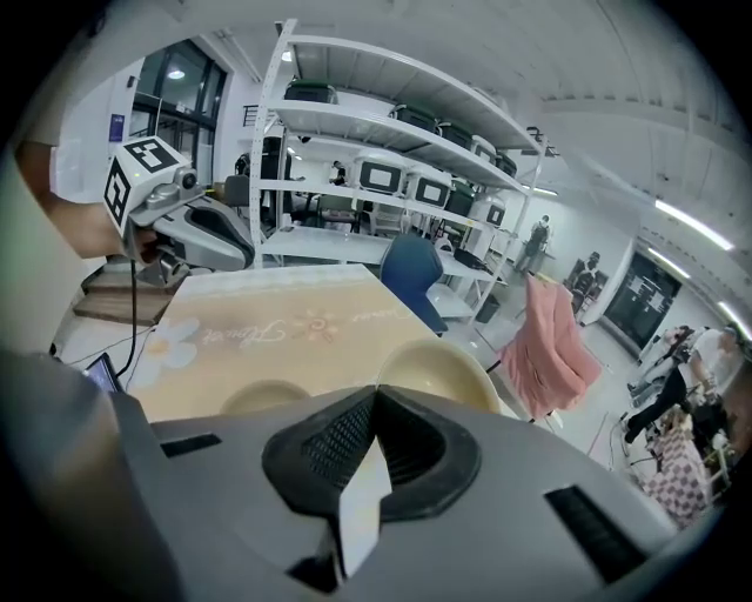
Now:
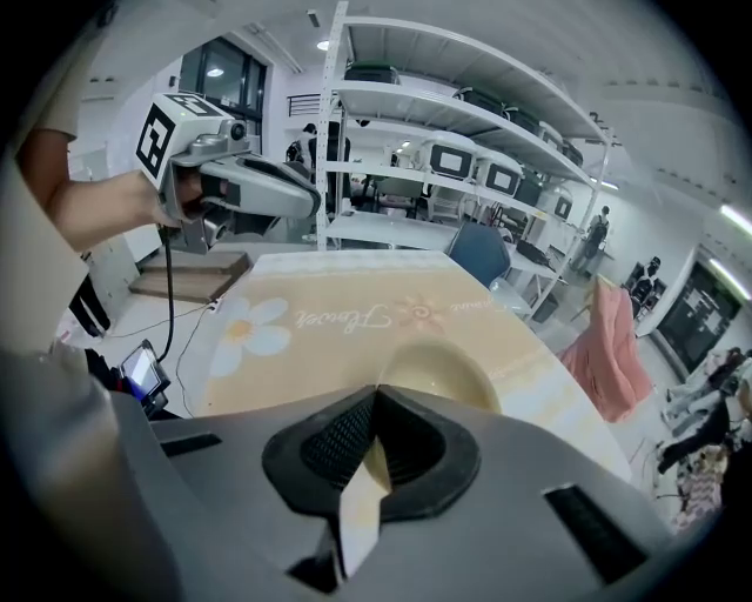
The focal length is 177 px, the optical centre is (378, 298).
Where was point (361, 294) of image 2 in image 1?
[265, 311]
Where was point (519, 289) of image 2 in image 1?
[461, 294]
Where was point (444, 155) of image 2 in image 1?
[374, 172]
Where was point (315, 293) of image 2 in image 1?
[225, 312]
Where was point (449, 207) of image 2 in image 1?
[391, 220]
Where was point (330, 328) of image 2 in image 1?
[230, 343]
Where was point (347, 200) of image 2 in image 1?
[287, 216]
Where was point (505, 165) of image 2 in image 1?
[434, 178]
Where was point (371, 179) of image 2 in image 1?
[315, 194]
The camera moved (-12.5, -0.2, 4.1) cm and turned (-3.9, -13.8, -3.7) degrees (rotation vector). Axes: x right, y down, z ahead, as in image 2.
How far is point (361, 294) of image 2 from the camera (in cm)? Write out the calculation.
Match in image 1: (265, 311)
Lens distortion: too large to triangulate
Depth by eye: about 36.8 cm
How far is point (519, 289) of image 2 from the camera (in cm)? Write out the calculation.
Match in image 1: (461, 294)
Lens distortion: too large to triangulate
Depth by eye: about 183.6 cm
